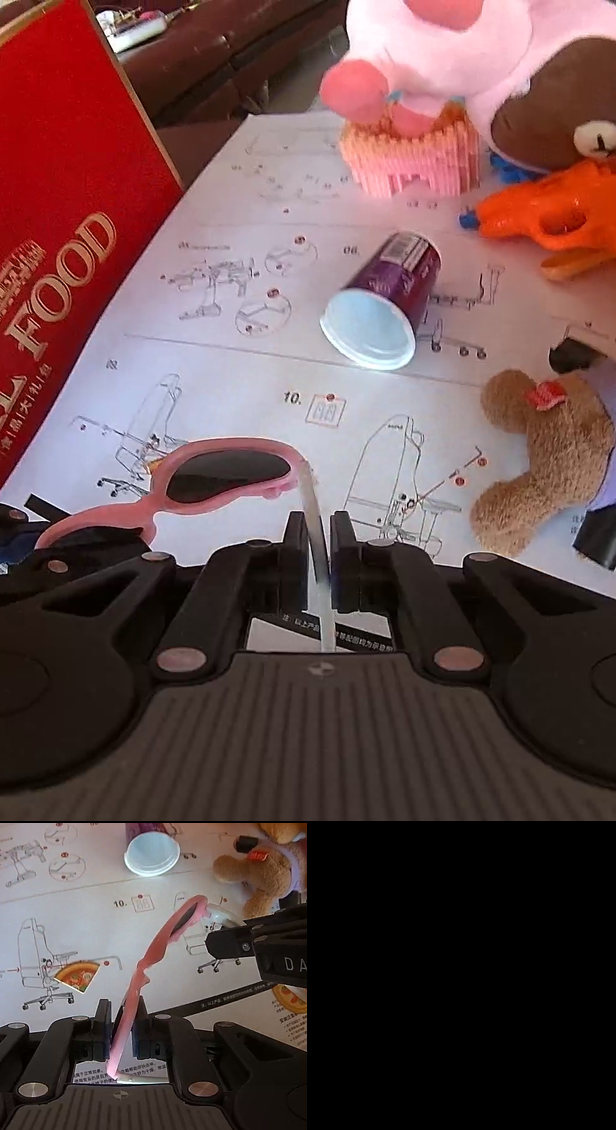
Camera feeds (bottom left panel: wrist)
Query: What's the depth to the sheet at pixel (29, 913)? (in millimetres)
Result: It's about 251 mm away.
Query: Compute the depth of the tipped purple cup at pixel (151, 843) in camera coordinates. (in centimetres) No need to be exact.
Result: Somewhere near 25 cm.
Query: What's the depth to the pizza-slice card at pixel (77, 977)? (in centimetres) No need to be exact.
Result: Depth: 22 cm.
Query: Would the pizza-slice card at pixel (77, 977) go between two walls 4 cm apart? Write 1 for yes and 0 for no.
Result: 1
